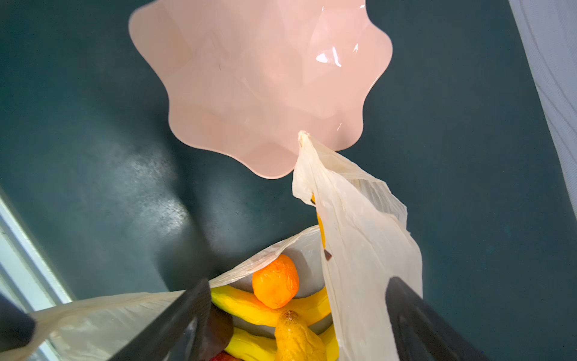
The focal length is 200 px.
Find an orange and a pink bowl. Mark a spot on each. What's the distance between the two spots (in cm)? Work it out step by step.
Orange: at (275, 280), depth ~ 24.2 cm
Pink bowl: at (267, 69), depth ~ 26.5 cm
Difference across the image ~ 24.7 cm
Depth difference = 26.5 - 24.2 = 2.3 cm
Straight-line distance = sqrt(difference across the image**2 + depth difference**2) = sqrt(24.7**2 + 2.3**2) = 24.8 cm
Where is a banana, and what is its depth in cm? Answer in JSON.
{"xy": [235, 301], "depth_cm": 23.9}
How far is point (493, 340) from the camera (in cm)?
34.1
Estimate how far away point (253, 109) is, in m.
0.255
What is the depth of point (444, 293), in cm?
32.5
